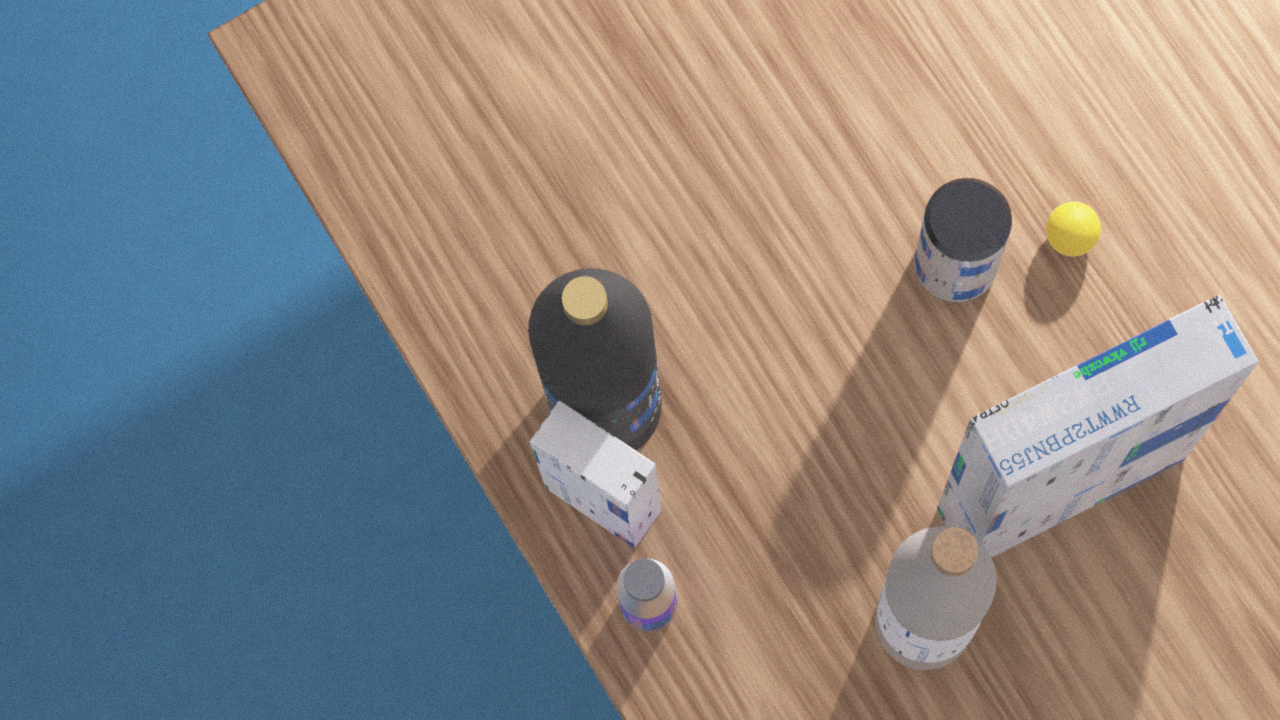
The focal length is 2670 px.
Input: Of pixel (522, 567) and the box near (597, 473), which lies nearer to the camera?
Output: box near (597, 473)
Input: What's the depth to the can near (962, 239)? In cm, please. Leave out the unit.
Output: 200
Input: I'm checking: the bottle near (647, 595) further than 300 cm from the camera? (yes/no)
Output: no
